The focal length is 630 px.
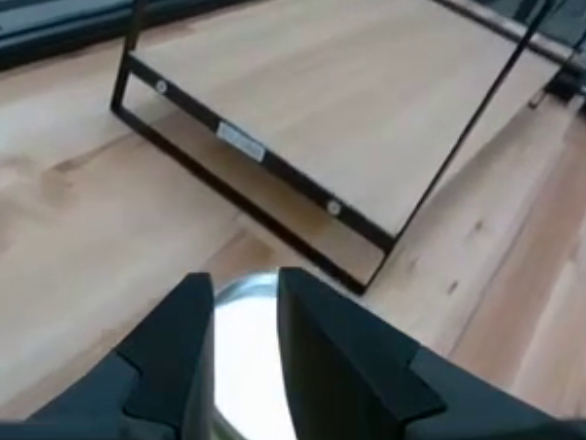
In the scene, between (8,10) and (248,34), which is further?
(8,10)

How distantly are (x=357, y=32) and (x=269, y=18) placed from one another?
0.086 meters

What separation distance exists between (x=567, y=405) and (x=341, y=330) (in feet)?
1.061

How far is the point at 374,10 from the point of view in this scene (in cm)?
62.0

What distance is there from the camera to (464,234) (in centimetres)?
45.5

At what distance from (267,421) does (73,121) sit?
28.7cm

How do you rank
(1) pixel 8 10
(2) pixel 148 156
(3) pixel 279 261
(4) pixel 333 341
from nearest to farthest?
(4) pixel 333 341, (3) pixel 279 261, (2) pixel 148 156, (1) pixel 8 10

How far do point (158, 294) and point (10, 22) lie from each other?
208.8 cm

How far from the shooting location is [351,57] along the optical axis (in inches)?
20.01

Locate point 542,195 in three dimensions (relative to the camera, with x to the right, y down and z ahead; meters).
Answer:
(0.194, -0.020, 0.539)

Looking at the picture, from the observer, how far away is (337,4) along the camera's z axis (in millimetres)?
594

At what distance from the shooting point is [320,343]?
0.083 meters

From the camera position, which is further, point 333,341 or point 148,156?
point 148,156

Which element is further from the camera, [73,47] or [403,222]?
[73,47]

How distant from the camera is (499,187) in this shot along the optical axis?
52.2 cm

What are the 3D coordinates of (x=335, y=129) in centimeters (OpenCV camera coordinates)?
(2.6, -5.8, 40.7)

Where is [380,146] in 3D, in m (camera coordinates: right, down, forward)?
(0.054, -0.047, 0.412)

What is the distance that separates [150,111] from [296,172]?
0.409 ft

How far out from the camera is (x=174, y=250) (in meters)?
0.339

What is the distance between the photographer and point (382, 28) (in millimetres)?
588

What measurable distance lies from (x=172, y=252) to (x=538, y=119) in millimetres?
459

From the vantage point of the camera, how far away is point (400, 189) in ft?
1.245

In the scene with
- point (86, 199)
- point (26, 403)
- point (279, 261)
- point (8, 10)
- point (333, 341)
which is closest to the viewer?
point (333, 341)
